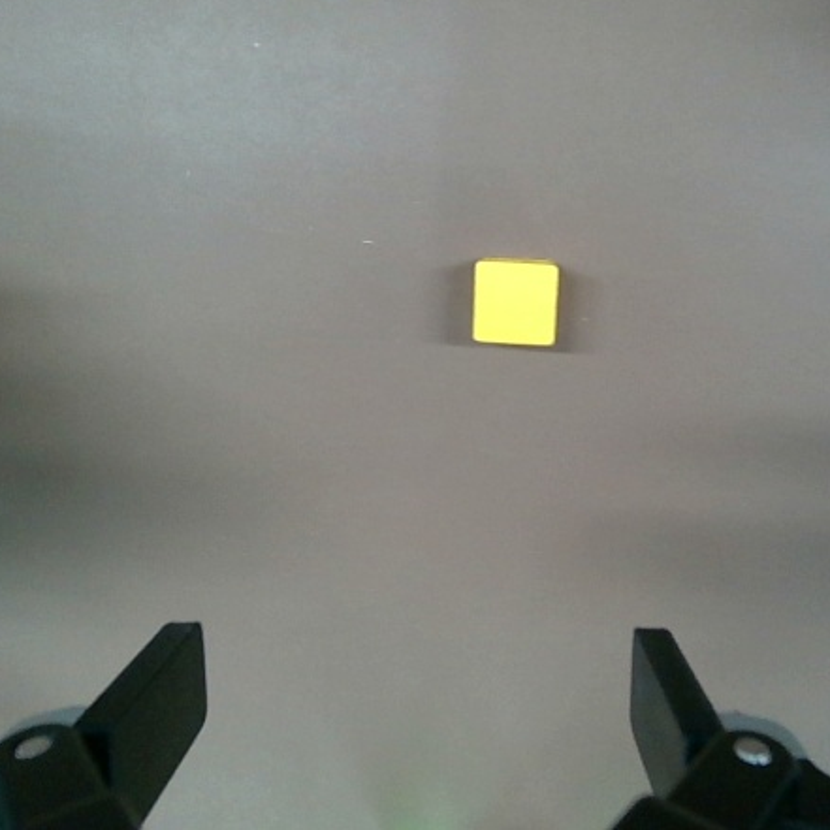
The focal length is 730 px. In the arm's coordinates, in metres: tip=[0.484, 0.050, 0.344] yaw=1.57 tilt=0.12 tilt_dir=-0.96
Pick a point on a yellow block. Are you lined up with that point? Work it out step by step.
Yellow block: pixel (512, 288)
Spot straight below the gripper: (500, 377)
Error right in the image ≈ 0.010 m
Error up in the image ≈ 0.063 m
Image right, in the arm's axes = (cos(yaw), sin(yaw)) = (cos(1.57), sin(1.57)) = (0.001, 1.000)
Image up, in the arm's axes = (-sin(yaw), cos(yaw)) = (-1.000, 0.001)
Move = error right × image right + error up × image up = 0.010 × (0.001, 1.000) + 0.063 × (-1.000, 0.001) = (-0.063, 0.010) m
Goal = tip + move = (0.484, 0.050) + (-0.063, 0.010) = (0.421, 0.060) m
Length of the move = √((-0.063)² + 0.010²) = 0.064 m
Lined up (within 0.02 m)? 0.064 ≥ 0.02, so no
